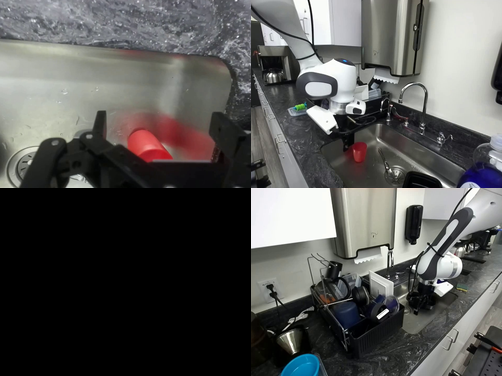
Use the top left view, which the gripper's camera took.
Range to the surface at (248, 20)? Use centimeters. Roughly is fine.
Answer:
19
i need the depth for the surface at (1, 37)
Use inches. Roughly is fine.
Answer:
6
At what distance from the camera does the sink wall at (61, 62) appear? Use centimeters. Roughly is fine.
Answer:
32
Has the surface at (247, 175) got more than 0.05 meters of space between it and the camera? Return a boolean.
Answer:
true
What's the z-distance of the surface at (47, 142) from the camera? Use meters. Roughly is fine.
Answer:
0.11
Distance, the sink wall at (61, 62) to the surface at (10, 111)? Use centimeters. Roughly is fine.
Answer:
13
